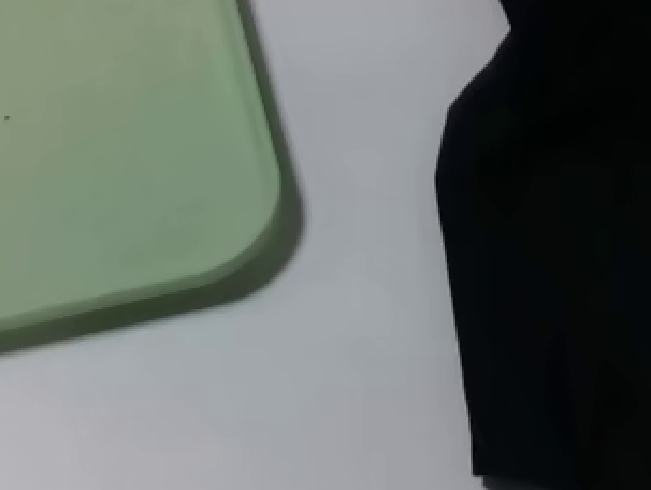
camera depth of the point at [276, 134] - 44.0 centimeters
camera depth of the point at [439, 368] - 39.0 centimeters
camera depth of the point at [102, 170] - 43.2 centimeters
